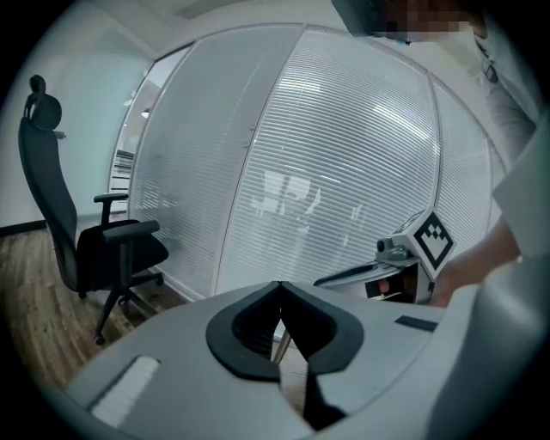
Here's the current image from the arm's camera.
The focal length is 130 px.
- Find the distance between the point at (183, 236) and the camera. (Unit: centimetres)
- 74.7 centimetres from the camera.
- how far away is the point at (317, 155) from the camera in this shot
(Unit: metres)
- About 0.570 metres from the camera.
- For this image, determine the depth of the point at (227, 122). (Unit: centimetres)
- I'd estimate 61.4 centimetres.
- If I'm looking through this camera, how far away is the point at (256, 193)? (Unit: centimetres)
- Depth: 63.9 centimetres.
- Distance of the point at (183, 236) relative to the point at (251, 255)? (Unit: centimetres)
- Straight line: 48.9 centimetres.
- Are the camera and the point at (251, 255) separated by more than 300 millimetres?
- yes
